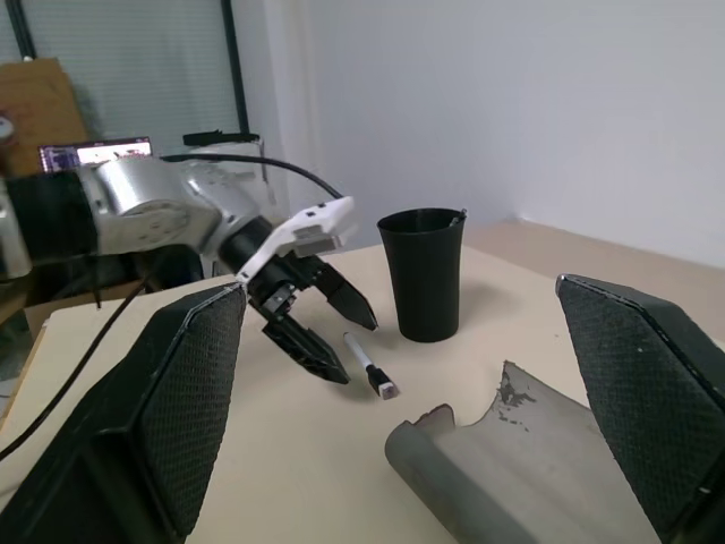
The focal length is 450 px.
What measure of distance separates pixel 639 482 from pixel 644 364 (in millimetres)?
20

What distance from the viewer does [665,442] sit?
0.218 feet

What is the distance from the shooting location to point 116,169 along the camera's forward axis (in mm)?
298

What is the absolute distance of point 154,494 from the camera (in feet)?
0.201

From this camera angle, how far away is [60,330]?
52.1cm

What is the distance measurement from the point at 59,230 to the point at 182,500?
0.893 ft

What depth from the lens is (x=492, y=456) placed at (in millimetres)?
289

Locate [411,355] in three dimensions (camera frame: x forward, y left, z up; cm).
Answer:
(41.5, -4.9, -8.1)

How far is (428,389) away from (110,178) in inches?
11.06

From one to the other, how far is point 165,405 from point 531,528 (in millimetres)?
243

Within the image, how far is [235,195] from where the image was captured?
13.83 inches

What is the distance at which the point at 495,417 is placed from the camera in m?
0.318

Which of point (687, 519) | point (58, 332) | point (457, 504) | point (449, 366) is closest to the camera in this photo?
point (687, 519)

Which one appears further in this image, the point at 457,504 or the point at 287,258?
the point at 287,258

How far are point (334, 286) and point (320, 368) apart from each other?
8.8 cm

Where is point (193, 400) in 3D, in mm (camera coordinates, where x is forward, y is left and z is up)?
(71, 27, -21)

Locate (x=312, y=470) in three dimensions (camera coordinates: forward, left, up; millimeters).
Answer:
(290, 31, -133)

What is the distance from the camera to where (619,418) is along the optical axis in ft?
0.255

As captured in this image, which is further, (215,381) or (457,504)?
(457,504)

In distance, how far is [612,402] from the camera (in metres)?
0.080

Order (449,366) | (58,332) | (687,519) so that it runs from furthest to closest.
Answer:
(58,332)
(449,366)
(687,519)

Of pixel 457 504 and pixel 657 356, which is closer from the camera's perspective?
pixel 657 356

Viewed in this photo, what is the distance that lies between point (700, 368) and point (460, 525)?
20.6 centimetres
